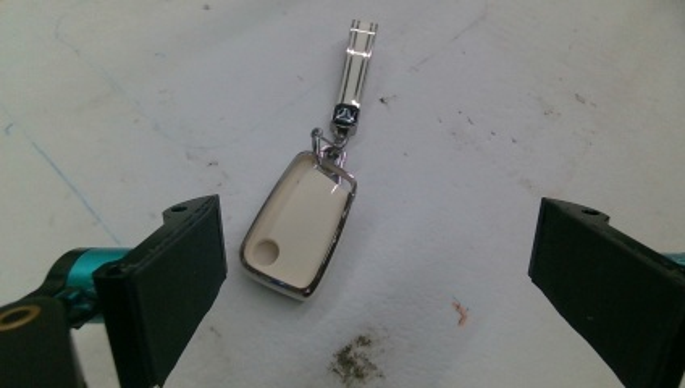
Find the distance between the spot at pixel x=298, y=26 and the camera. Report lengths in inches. 10.3 in.
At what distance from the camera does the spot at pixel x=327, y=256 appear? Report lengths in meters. 0.162 m.
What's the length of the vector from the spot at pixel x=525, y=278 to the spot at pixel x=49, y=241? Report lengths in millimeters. 238 mm.
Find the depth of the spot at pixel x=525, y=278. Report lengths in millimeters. 181 mm.
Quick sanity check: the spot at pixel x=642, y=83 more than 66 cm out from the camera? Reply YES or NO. NO.
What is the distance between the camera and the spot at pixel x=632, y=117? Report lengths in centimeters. 24.8 cm.
